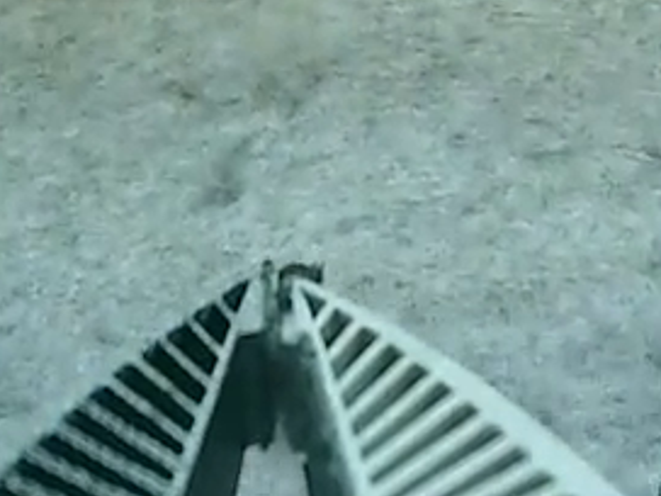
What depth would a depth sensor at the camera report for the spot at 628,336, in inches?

about 10.3 in

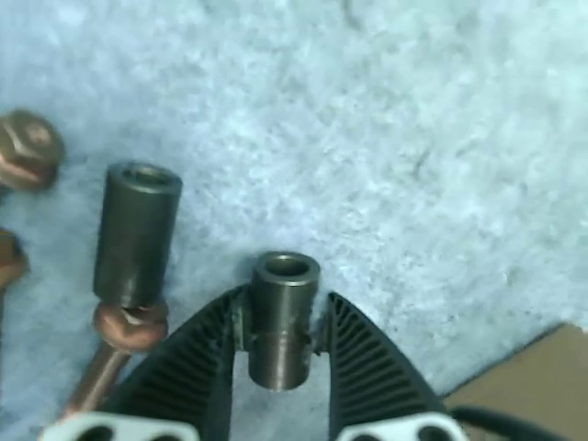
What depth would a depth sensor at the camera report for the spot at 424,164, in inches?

about 4.4 in

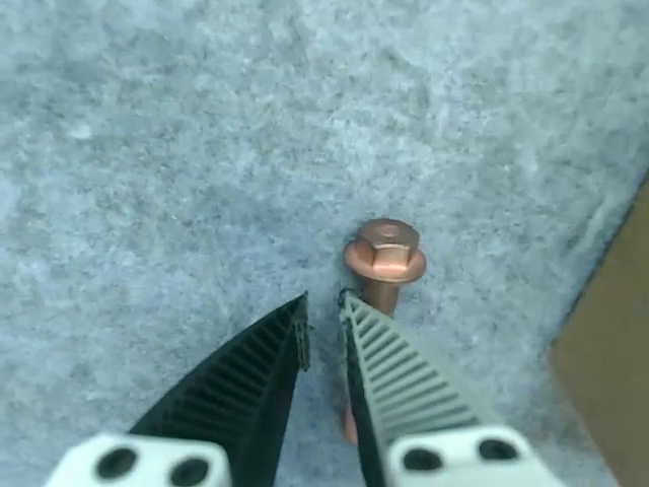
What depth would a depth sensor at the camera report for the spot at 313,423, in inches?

about 5.7 in

